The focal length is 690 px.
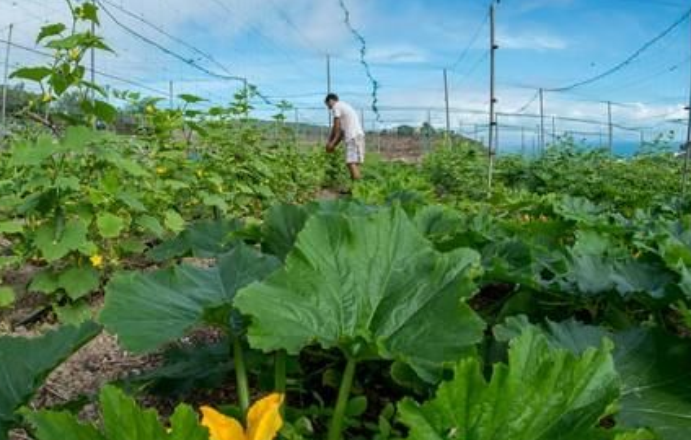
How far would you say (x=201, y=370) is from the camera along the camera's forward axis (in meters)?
1.72

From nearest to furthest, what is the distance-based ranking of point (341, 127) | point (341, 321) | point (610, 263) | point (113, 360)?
point (341, 321) < point (610, 263) < point (113, 360) < point (341, 127)

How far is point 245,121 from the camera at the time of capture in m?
6.80

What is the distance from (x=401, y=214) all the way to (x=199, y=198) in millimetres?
3458

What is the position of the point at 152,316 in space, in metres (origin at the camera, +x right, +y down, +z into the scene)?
(-0.40, 0.20, 1.41)

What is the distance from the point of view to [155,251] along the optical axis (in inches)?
98.4

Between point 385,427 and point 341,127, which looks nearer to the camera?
point 385,427

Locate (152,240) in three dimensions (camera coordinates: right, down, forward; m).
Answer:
(-1.23, 0.13, 4.36)

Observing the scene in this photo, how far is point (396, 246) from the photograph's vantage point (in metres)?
1.47

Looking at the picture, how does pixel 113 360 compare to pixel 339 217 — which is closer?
pixel 339 217

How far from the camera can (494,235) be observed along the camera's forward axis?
2589mm

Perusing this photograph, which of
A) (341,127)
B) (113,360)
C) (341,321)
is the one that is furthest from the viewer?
(341,127)

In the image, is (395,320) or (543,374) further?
(395,320)

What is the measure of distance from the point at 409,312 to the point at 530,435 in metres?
0.38

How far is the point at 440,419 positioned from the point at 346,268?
442 mm

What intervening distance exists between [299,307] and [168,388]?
53 cm

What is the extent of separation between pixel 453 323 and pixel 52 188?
7.43 feet

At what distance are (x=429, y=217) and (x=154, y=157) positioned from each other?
2.47 m

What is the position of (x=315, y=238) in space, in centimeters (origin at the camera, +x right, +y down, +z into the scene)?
(-6, 4, 143)

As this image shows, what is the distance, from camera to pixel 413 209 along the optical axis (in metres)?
2.88

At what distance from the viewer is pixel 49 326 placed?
123 inches

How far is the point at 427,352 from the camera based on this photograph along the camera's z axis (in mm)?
1253

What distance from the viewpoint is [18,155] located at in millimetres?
2725
